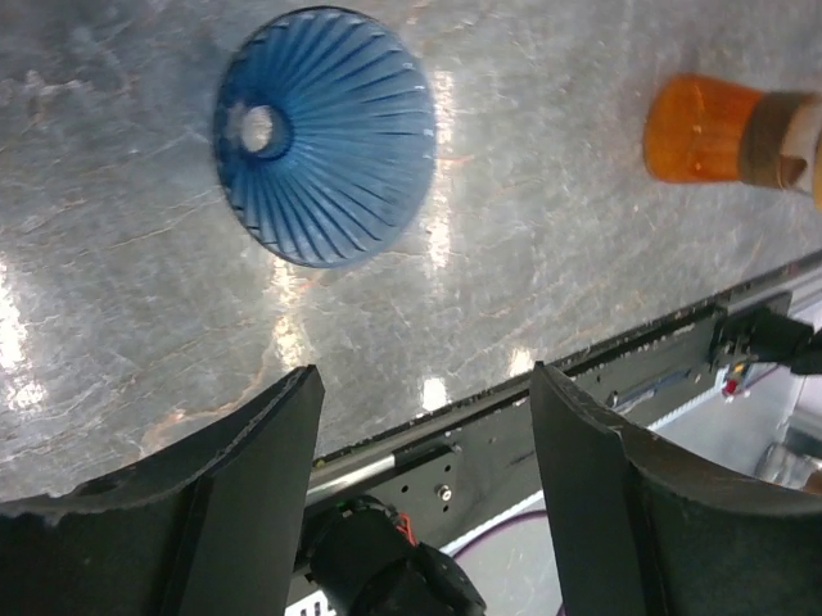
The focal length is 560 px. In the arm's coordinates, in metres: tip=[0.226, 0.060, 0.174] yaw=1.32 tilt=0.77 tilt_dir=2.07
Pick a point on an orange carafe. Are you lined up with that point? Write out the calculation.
Orange carafe: pixel (704, 105)
Going straight down, the gripper lands at: (229, 243)
Gap right in the picture ≈ 0.362 m
Gap up in the picture ≈ 0.060 m
Picture right, in the arm's axes = (cos(yaw), sin(yaw)) = (cos(1.32), sin(1.32)) = (0.248, 0.969)
Picture up, in the arm's axes = (-sin(yaw), cos(yaw)) = (-0.969, 0.248)
Move = gap right × picture right + gap up × picture up = 0.362 × (0.248, 0.969) + 0.060 × (-0.969, 0.248) = (0.032, 0.366) m
New position = tip + move = (0.226, 0.060) + (0.032, 0.366) = (0.258, 0.426) m
Length of the move = √(0.032² + 0.366²) = 0.367 m
Lined up (within 0.02 m)? 0.367 ≥ 0.02, so no
